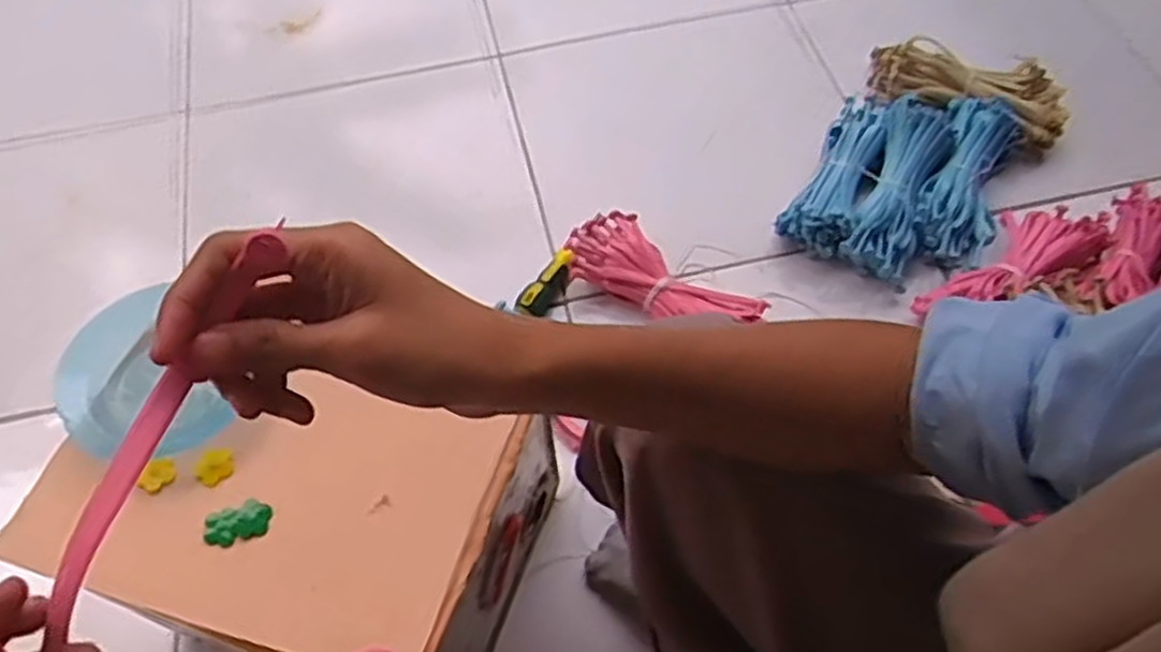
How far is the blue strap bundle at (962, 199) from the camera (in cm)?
92.6
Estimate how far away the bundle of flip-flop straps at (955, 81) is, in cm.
100.2
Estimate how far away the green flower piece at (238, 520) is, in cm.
52.4
